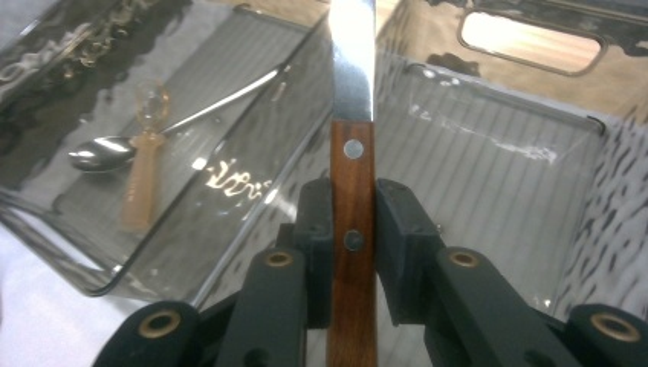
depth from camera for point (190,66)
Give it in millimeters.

307 millimeters

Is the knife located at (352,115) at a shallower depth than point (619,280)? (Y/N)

Y

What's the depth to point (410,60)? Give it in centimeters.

27.2 centimeters

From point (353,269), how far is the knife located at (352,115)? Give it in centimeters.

4.1 centimeters

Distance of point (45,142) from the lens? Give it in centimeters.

25.3 centimeters

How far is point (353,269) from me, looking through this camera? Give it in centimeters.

8.6 centimeters

